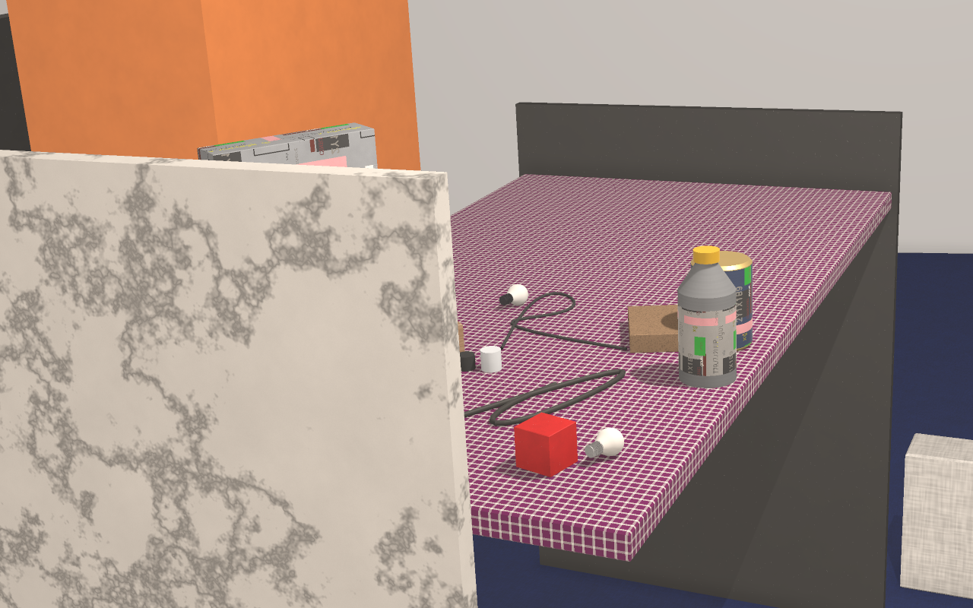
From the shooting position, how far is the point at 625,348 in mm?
1708

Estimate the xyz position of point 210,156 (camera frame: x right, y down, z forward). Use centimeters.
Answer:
(-31.3, -16.8, 156.4)

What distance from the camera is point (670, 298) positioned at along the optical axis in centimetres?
188.8

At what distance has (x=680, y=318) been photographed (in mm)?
1571

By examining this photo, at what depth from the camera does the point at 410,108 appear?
9.904 ft

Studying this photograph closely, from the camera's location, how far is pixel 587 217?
7.607 ft

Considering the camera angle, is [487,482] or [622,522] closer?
[622,522]

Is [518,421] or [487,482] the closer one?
[487,482]

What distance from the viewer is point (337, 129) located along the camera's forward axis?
1658 mm

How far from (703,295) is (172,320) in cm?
74.4

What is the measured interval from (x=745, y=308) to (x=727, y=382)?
0.419 feet

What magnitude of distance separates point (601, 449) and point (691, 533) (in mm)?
1407

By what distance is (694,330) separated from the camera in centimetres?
155.8

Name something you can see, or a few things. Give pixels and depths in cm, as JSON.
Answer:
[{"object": "cap", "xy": [467, 361], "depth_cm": 166.6}]

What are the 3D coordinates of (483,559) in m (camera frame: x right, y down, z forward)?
(-0.007, 0.549, 2.960)

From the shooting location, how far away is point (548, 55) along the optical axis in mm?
4985

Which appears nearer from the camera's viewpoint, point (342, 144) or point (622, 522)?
point (622, 522)

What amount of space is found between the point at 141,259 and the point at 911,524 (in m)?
2.10
